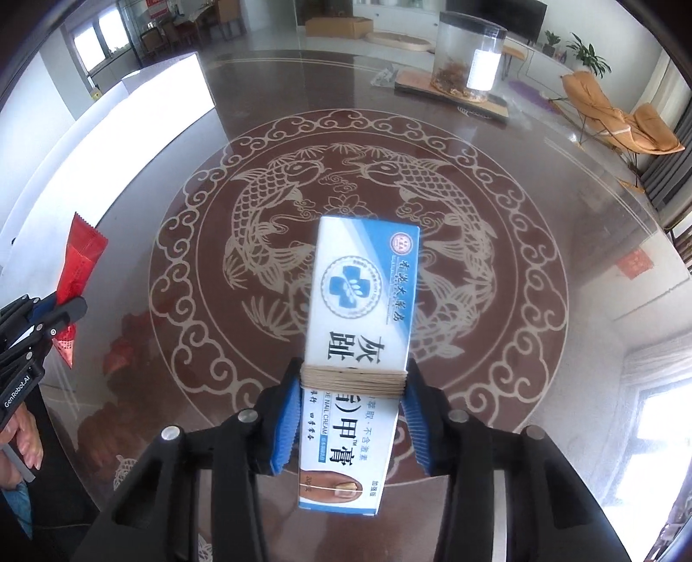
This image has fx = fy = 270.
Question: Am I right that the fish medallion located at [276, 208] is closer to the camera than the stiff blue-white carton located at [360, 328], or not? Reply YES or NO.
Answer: NO

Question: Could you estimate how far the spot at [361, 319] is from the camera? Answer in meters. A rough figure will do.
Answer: 0.10 meters from the camera.

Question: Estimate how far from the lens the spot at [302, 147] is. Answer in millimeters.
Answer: The camera is 229 millimeters from the spot at [302, 147].

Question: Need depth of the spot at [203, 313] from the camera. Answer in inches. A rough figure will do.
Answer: That's 7 inches.

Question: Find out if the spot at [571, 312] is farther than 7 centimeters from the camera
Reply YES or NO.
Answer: YES

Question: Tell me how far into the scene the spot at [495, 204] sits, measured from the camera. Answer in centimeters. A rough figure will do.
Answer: It's about 20 centimeters away.

